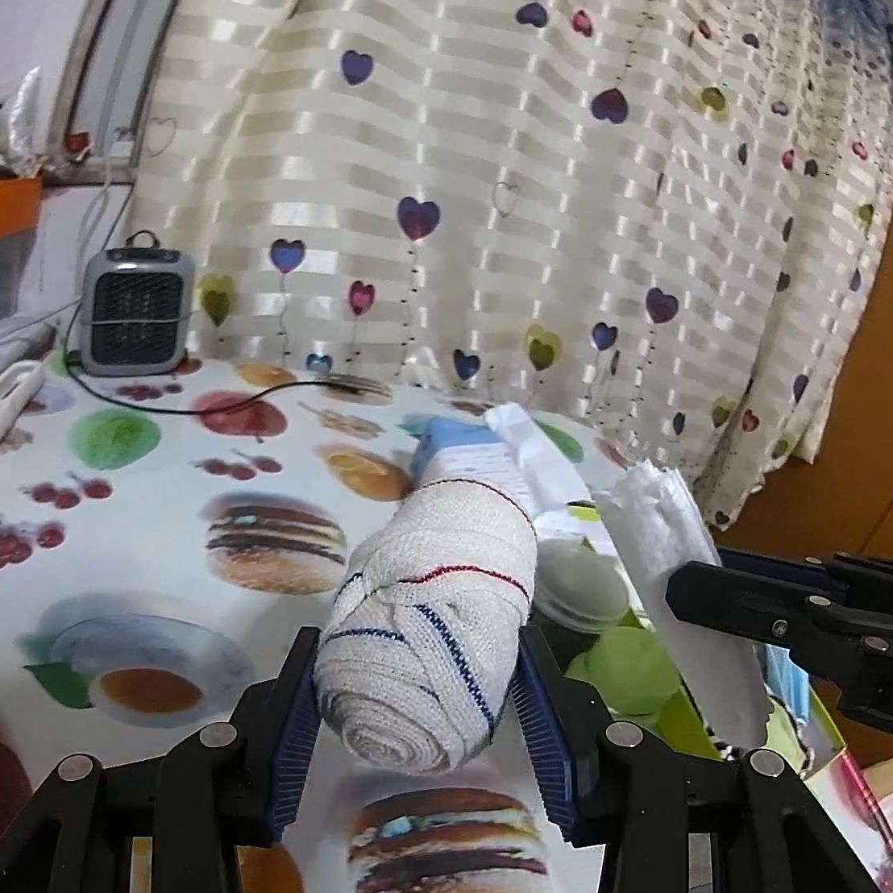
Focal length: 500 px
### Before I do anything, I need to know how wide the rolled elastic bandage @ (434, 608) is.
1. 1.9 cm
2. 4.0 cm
2. 4.0 cm

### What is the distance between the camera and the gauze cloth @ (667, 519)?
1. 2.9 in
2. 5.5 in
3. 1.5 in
2. 5.5 in

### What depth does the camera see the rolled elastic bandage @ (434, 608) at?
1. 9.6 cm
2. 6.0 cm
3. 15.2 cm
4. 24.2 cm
1. 9.6 cm

